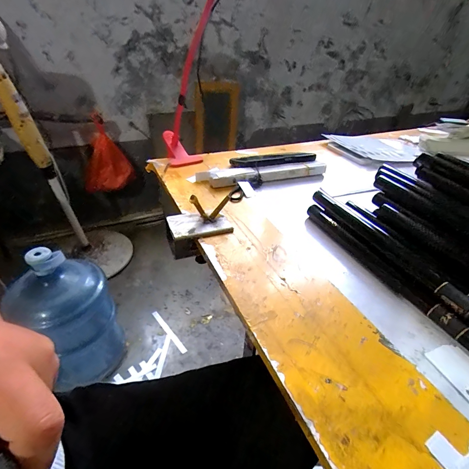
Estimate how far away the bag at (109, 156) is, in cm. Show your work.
Edges: (98, 111), (91, 192)
True size: about 38.6 cm
Size in the image = sqrt((98 - 91)^2 + (192 - 111)^2) = 81 px
Focal length: about 280 px
Depth = focal length * true size / size in the image = 280 * 38.6 / 81 = 133.4 cm
